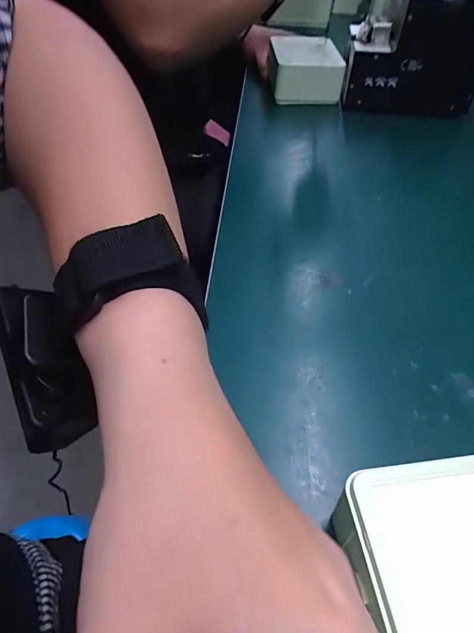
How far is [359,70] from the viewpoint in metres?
0.604

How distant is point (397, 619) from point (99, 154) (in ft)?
0.950

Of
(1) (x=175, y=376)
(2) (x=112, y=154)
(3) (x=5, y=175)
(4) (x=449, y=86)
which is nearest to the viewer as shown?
(1) (x=175, y=376)

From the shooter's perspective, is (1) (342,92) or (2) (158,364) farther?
(1) (342,92)

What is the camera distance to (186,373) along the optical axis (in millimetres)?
126

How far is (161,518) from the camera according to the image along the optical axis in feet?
0.347

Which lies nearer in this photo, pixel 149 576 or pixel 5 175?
pixel 149 576

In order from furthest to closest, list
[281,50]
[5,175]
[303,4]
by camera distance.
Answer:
[303,4], [281,50], [5,175]

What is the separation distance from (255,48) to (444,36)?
0.319m

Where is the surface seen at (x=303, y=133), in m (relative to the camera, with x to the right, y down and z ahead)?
(0.099, -0.270, 0.609)

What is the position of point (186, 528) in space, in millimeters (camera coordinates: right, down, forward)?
(-13, 54, 104)

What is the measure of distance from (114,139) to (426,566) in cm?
28.0

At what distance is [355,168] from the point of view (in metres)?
0.639

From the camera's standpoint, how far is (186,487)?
0.110 metres

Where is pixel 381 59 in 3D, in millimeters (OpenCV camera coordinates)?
(208, -370, 591)

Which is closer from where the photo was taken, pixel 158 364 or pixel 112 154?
pixel 158 364

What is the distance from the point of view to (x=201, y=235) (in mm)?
713

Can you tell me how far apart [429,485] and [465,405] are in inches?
4.44

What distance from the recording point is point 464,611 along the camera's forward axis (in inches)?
7.15

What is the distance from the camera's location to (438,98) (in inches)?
24.53

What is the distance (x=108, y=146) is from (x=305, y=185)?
433 mm

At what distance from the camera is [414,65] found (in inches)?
23.46

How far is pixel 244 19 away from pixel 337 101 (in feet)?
0.675
